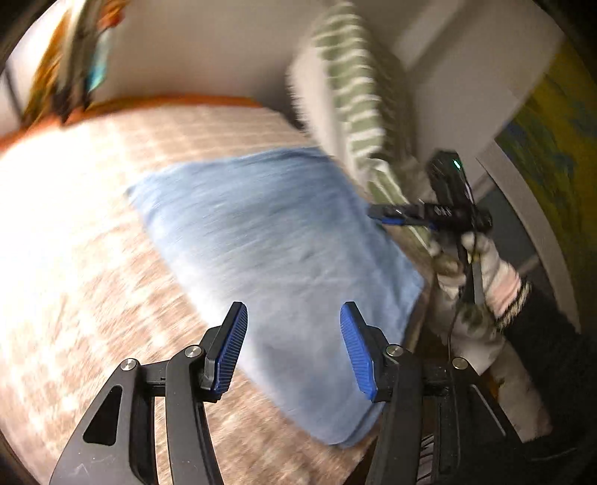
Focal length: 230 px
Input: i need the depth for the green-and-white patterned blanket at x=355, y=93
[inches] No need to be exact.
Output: The depth is 17 inches.
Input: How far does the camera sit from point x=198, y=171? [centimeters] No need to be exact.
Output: It's roughly 23 centimeters from the lens.
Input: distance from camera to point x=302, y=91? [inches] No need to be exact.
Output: 19 inches.
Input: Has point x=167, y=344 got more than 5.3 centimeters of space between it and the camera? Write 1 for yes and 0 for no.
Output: 1
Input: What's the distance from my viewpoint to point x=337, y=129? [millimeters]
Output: Point x=337, y=129 sits about 474 millimeters away.
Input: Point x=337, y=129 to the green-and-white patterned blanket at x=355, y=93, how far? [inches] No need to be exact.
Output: That's roughly 4 inches.
